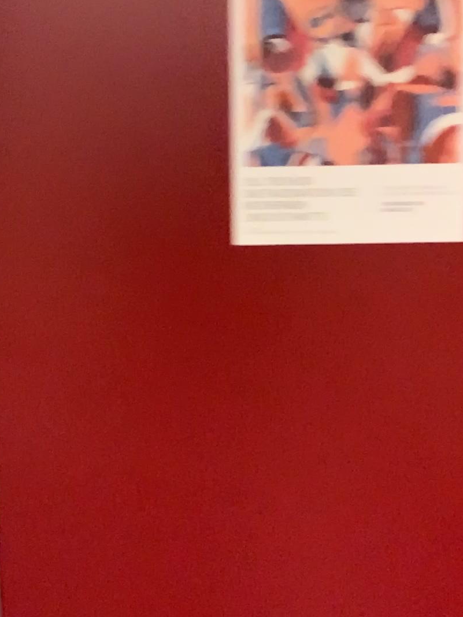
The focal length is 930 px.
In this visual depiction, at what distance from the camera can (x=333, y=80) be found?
112 centimetres

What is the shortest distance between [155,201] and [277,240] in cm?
16

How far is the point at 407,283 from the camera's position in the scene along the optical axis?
1184 mm

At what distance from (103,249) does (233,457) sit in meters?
0.33

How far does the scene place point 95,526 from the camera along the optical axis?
4.15 feet

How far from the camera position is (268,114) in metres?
1.14

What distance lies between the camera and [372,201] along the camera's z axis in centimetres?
116

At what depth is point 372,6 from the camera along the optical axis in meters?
1.10

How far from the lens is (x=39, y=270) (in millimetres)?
1180

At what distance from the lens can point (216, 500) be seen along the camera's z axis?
126cm

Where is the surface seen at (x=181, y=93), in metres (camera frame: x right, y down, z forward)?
(-0.06, -0.27, 1.13)

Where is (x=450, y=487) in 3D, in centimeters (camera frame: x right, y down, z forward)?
(29, 24, 126)

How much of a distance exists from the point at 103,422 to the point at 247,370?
0.20m

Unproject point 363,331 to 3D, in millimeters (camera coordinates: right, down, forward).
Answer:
(170, 29, 1192)

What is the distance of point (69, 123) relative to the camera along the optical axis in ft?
3.72
